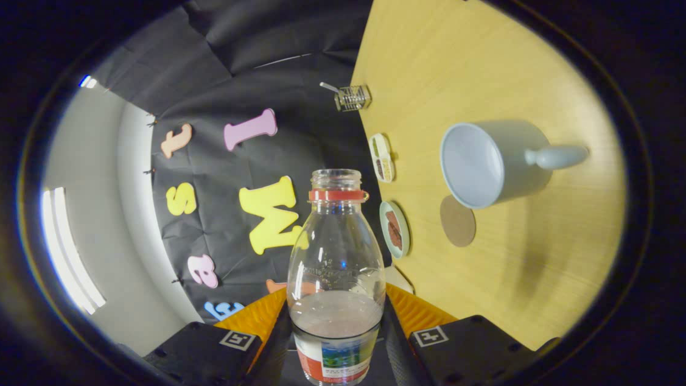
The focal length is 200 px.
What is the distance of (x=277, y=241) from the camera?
84.0 centimetres

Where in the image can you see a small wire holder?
(353,97)

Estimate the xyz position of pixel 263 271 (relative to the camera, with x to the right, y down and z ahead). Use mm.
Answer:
(-388, 433, 847)

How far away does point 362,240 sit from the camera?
0.10 m

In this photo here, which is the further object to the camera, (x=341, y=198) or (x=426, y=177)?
(x=426, y=177)

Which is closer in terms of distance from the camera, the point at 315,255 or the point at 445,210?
the point at 315,255

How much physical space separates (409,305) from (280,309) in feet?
0.25

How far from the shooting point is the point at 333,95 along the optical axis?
2.664 feet

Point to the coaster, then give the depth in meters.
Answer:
(458, 221), 0.308 meters

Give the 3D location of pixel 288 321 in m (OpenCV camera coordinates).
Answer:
(-0.031, 0.085, 0.090)

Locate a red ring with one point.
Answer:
(337, 194)

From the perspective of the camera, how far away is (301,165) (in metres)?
0.82

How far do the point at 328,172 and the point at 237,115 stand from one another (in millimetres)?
982

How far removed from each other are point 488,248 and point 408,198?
30.8 centimetres

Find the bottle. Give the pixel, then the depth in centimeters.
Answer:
[336, 272], 9.1 centimeters

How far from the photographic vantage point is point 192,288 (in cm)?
85.1

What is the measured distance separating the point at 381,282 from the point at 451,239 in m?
0.30

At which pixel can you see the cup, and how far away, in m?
[487, 163], 0.128 m

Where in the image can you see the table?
[487, 60]

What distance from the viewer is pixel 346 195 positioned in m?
0.10

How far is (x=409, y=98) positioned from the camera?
36.3cm

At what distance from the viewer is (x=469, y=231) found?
0.907 feet

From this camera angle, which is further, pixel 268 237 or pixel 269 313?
pixel 268 237
